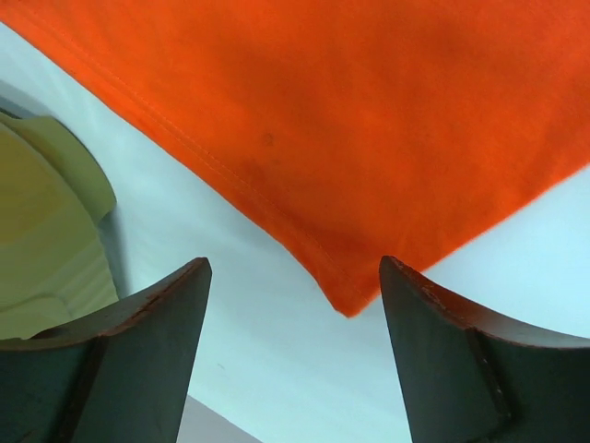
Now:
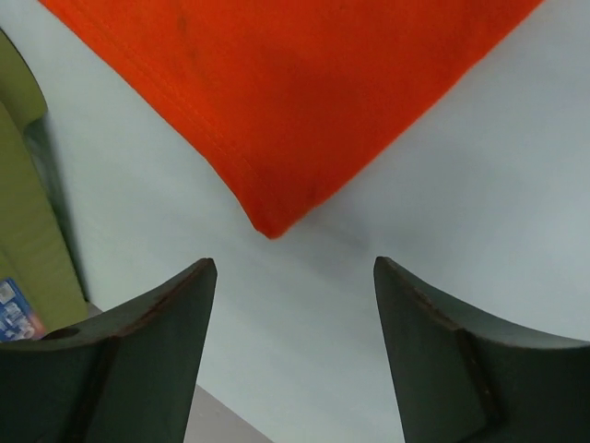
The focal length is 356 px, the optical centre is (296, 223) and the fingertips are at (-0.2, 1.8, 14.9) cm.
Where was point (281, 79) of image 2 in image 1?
[365, 187]
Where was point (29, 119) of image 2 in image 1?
[102, 215]
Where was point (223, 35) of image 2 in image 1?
[309, 151]
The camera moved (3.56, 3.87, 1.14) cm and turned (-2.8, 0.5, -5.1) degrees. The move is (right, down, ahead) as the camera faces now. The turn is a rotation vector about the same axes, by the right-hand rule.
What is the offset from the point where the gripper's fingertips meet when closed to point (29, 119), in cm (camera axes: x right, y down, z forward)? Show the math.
Same point in image 1: (102, 215)
Lens distortion: small
With the camera's turn undone = (102, 215) rotated by (2.8, -0.5, 5.1) degrees = (100, 180)
Parallax in x = 100 − 29 = 71 px
Pixels from centre = 100 − 296 = -196 px
Depth = (focal length × move right − pixels from centre × move ahead) ÷ parallax = (356 × 3.56 − (-196) × 1.14) ÷ 71 = (1267.36 − (-223.44)) ÷ 71 = 1490.8 ÷ 71 = 21.0 cm
Right of the camera ≈ -15.9 cm
Down from the camera ≈ -6.2 cm
Offset = (right, down, depth) − fingertips = (-15.9, -6.2, 21.0) − (-0.2, 1.8, 14.9) = (-15.7, -8.0, 6.1) cm
Would the fingertips close on that exact spot? no
